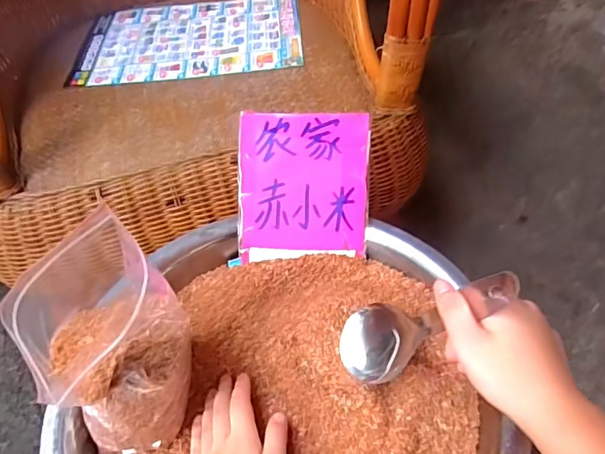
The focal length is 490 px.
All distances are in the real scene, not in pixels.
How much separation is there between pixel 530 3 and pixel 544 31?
0.699 feet

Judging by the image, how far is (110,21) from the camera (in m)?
1.007

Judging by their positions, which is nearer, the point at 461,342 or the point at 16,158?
the point at 461,342

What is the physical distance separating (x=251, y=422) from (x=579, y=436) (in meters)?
0.251

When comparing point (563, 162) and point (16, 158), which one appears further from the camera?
point (563, 162)

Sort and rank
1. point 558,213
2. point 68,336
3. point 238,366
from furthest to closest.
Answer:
point 558,213, point 238,366, point 68,336

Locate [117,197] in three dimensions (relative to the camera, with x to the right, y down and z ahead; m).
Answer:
(-0.258, -0.041, 0.679)

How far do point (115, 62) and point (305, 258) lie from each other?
1.916 ft

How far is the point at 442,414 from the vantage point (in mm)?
442

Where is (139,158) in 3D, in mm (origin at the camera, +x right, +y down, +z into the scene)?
(-237, -99, 709)

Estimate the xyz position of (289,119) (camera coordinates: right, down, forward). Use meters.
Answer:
(-0.015, -0.120, 0.548)

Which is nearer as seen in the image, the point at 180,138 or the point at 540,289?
the point at 180,138

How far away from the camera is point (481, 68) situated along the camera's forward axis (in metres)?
1.551

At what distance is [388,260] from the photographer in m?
0.556

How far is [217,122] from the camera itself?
75.3cm

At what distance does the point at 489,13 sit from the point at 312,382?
1715mm

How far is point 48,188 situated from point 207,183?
0.219 metres

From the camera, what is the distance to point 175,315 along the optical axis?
1.348 ft

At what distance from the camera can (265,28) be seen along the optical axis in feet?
3.091

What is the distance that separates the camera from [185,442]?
0.447 m

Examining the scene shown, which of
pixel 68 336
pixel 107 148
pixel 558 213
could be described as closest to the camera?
pixel 68 336

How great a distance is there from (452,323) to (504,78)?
1.365m

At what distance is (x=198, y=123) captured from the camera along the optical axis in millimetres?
756
